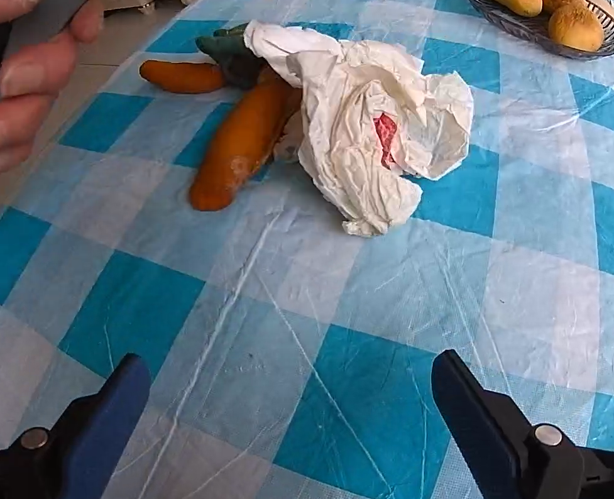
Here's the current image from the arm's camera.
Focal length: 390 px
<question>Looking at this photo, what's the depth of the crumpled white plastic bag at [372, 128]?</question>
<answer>149 millimeters</answer>
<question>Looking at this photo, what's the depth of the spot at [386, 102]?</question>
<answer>152 millimeters</answer>
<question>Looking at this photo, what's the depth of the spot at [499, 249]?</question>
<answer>149 millimeters</answer>
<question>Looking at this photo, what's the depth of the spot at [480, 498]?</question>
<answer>99 millimeters</answer>
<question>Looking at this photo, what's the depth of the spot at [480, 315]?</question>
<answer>136 millimeters</answer>
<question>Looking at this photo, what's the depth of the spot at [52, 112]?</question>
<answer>1073 millimeters</answer>
